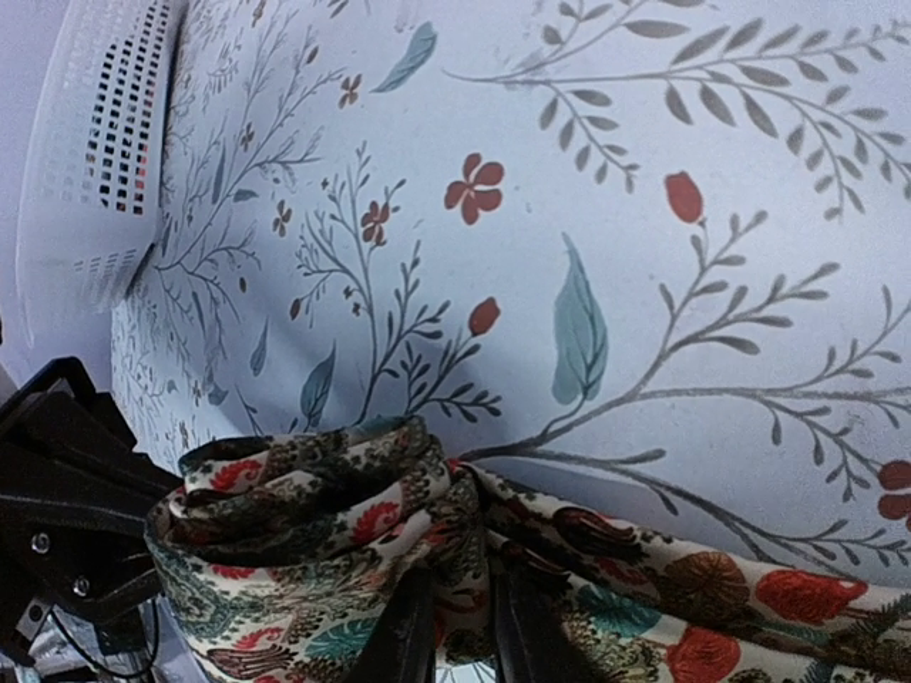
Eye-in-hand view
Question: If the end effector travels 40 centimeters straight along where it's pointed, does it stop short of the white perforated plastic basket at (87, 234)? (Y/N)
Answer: N

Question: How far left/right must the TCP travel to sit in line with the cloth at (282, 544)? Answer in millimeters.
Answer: 31 millimeters left

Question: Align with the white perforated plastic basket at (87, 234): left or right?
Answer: left

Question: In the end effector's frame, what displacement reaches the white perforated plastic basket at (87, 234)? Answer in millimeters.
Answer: 244 millimeters left, 43 millimeters up, 195 millimeters forward

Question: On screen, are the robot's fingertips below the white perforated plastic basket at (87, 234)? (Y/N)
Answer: Y

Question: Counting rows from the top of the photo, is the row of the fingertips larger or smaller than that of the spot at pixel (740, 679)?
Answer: smaller

